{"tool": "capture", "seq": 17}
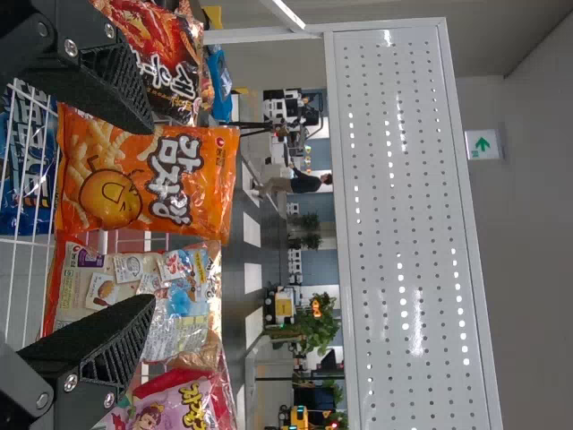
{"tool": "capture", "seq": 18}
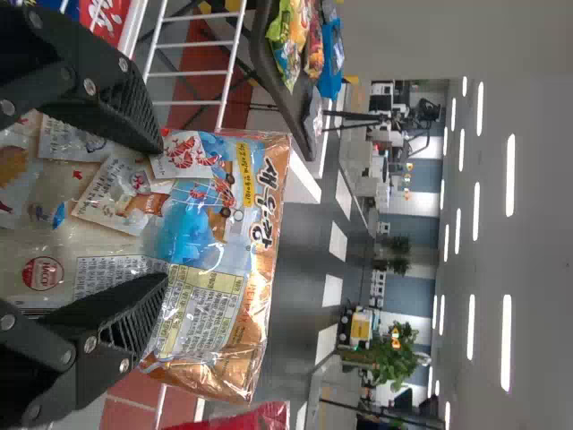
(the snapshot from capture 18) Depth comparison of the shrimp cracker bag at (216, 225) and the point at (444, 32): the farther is the point at (444, 32).
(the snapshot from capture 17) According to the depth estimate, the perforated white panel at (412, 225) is 48.5 cm from the camera.
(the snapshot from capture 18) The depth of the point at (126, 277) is 14.6 cm.
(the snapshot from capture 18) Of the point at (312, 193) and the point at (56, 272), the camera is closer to the point at (56, 272).
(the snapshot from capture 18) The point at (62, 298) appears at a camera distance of 13.9 cm.
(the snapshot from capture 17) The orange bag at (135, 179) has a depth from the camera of 43.8 cm.
